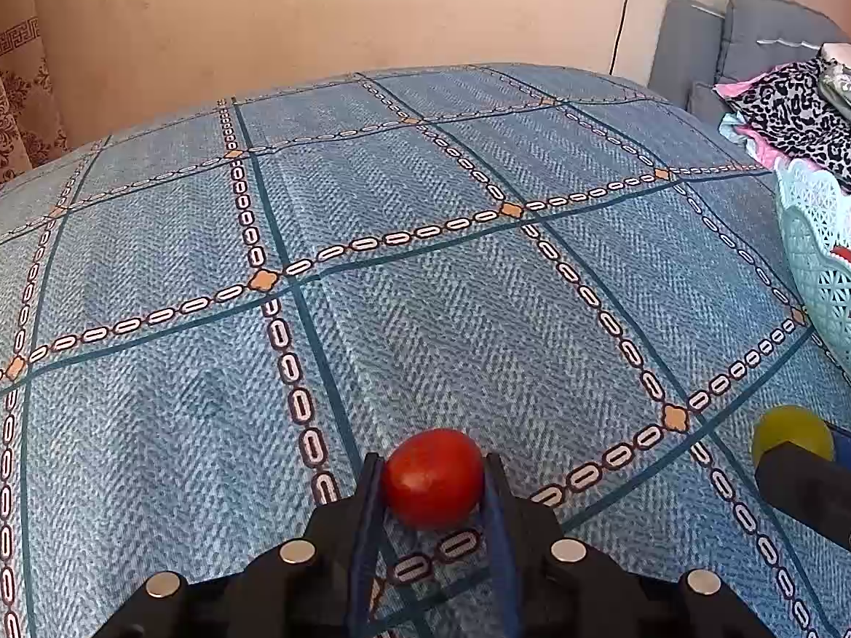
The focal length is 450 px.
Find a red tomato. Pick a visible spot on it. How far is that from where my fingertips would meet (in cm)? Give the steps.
Where the fingertips would meet: pixel (427, 473), depth ~ 13.1 cm
Red tomato: pixel (432, 478), depth ~ 10.7 cm
Ahead = object depth - fingertip depth = 10.7 - 13.1 = -2.4 cm
Right of the fingertips ~ 0.1 cm
Down from the fingertips ~ -0.5 cm
Straight-line distance = sqrt(ahead**2 + right**2 + down**2) = sqrt((-2.4)**2 + 0.1**2 + (-0.5)**2) = 2.5 cm
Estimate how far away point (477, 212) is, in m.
0.22
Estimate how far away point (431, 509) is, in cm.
10.7
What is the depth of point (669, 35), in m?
1.03
